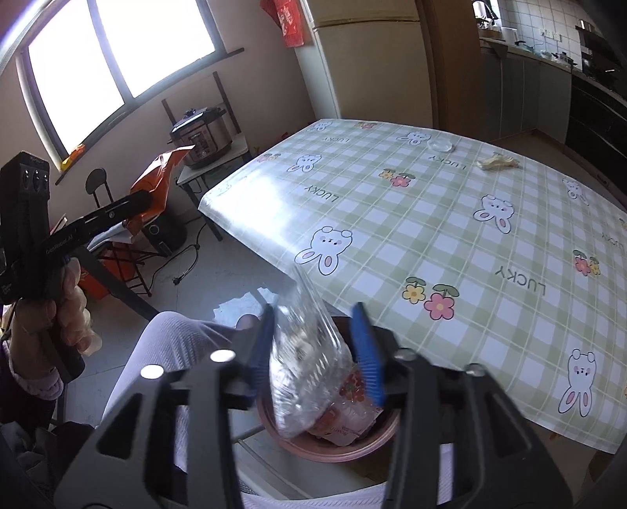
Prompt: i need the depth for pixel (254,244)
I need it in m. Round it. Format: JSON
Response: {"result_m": 0.46}

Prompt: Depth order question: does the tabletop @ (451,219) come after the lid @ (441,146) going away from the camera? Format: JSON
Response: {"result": false}

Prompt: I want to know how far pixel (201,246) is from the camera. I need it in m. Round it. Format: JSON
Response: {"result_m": 1.35}

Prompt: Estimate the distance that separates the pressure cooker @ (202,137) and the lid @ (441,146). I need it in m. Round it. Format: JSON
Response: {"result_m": 0.95}

